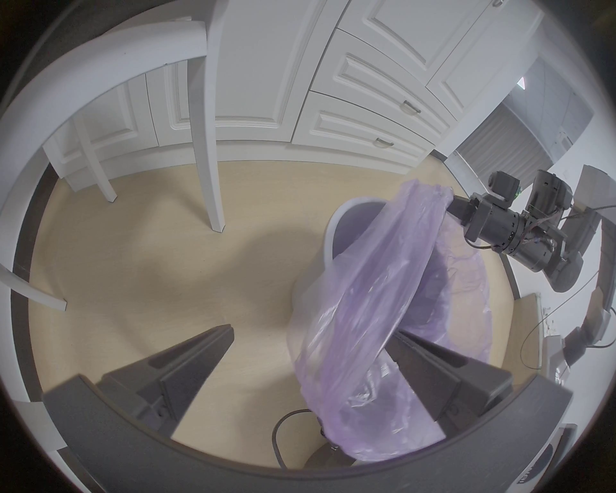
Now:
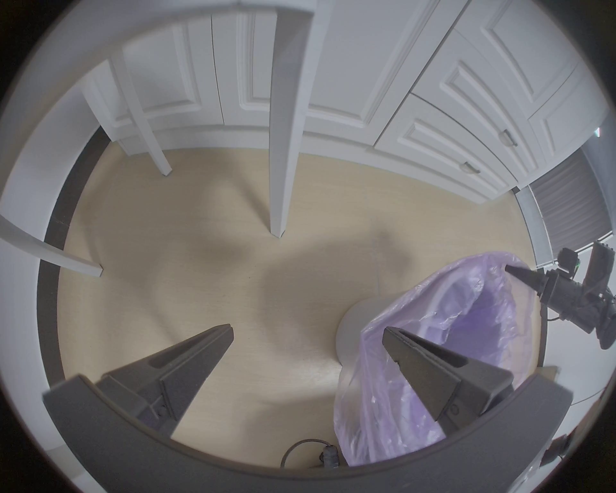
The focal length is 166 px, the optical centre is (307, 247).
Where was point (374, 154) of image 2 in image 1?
[294, 149]
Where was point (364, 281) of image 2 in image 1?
[306, 254]
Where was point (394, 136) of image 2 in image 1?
[306, 130]
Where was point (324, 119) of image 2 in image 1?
[243, 127]
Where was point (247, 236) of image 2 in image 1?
[193, 238]
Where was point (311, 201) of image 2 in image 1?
[244, 198]
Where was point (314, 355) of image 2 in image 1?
[278, 329]
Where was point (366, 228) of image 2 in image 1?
[298, 210]
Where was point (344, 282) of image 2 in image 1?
[287, 258]
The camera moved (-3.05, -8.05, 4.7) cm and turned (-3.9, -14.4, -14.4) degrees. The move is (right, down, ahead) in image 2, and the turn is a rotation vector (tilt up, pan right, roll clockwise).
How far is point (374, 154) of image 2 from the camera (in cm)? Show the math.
In image 1: (294, 149)
Lens distortion: too large to triangulate
Estimated depth ≈ 44.5 cm
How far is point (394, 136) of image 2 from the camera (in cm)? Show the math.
In image 1: (306, 130)
Lens distortion: too large to triangulate
Estimated depth ≈ 36.6 cm
